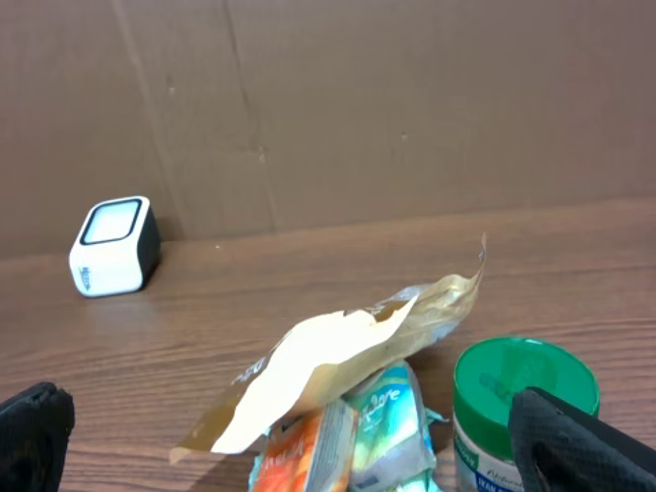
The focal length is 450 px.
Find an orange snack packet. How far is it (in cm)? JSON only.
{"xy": [305, 465], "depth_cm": 20.9}
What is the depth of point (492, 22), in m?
0.493
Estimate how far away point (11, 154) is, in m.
0.690
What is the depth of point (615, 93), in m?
0.504
